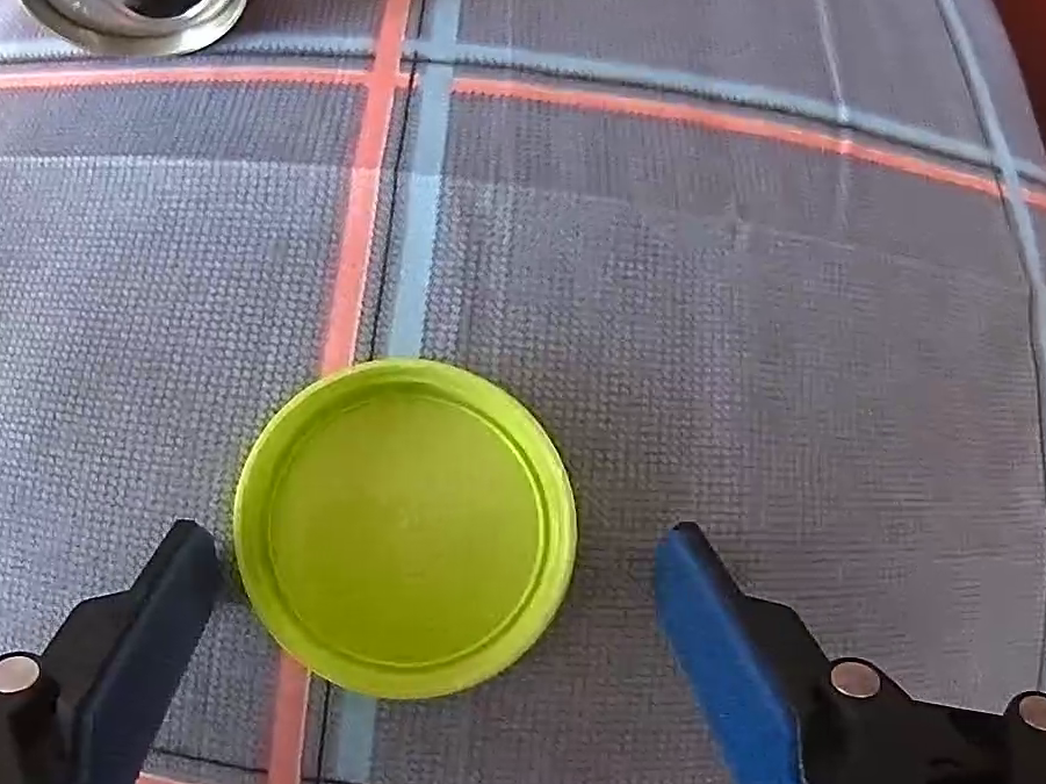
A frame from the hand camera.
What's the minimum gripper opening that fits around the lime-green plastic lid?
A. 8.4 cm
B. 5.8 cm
B
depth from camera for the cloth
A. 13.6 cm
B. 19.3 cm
A
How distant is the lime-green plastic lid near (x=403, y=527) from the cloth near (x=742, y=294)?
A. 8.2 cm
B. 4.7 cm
A
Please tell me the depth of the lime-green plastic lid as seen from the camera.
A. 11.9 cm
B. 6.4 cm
A
